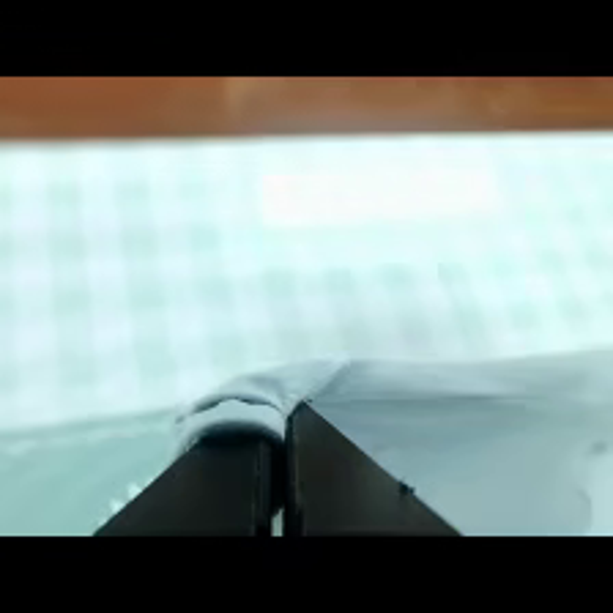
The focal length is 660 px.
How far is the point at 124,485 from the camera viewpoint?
24.30 inches

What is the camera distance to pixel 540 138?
102.1 centimetres

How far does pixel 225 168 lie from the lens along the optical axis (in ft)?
2.78

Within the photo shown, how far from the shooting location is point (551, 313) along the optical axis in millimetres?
849

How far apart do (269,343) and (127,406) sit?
0.556ft

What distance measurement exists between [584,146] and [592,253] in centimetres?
21.5

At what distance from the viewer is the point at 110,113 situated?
2.785 ft

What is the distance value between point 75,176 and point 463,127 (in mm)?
572

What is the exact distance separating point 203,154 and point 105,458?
16.41 inches

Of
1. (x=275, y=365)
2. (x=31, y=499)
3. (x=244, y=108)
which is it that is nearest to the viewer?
(x=31, y=499)

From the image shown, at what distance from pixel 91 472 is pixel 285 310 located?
27.6cm

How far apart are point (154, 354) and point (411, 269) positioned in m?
0.34

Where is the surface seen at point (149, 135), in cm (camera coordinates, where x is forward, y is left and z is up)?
(83.9, 17.4, 23.2)

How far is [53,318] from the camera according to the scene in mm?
686

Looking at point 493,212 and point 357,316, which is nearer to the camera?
point 357,316

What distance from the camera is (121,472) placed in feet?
2.04

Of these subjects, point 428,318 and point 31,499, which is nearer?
point 31,499

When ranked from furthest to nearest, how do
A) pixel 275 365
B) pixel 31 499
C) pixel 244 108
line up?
pixel 244 108 → pixel 275 365 → pixel 31 499

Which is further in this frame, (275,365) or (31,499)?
(275,365)

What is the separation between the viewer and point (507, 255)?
34.70 inches

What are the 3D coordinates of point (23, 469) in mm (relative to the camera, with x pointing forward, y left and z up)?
(605, 241, -140)

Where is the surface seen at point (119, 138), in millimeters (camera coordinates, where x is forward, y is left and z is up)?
(830, 210, 226)

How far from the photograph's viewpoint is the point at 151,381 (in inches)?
26.61
